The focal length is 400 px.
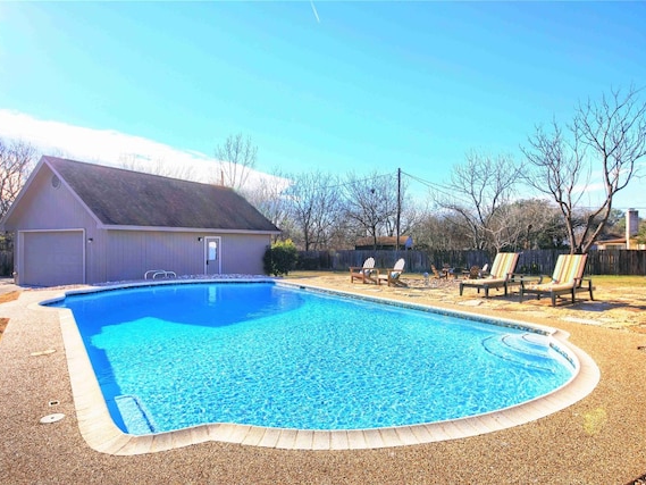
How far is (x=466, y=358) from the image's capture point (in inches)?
259

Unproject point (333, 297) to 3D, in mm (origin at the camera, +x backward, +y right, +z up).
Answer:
(-13480, 338, -1843)

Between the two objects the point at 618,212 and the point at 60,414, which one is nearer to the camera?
the point at 60,414

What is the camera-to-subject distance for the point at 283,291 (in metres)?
15.4

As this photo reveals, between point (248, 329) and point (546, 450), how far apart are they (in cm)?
656

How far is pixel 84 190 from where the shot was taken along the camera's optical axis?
52.1 ft

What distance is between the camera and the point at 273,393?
517 centimetres

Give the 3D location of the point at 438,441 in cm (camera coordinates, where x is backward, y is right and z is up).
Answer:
(-305, 88, -152)

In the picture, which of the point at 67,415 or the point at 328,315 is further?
the point at 328,315

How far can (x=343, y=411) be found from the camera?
15.3ft

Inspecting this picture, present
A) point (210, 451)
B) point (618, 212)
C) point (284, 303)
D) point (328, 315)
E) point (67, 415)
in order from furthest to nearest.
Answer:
point (618, 212) > point (284, 303) > point (328, 315) > point (67, 415) > point (210, 451)

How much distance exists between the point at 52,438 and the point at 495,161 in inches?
938

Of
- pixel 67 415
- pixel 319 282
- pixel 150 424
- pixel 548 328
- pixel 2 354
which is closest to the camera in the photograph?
pixel 67 415

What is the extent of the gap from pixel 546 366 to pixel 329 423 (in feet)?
12.0

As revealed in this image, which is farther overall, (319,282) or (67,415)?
(319,282)

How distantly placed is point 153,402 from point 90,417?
1.47 meters

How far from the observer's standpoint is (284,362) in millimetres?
6349

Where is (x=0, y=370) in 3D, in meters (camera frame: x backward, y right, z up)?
(-4.69, -3.83, -1.52)

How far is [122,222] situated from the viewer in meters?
15.3

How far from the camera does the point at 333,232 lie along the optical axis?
114ft

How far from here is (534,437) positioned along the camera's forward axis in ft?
10.3

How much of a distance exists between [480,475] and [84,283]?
1637 cm

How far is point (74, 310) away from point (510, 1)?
14363 mm
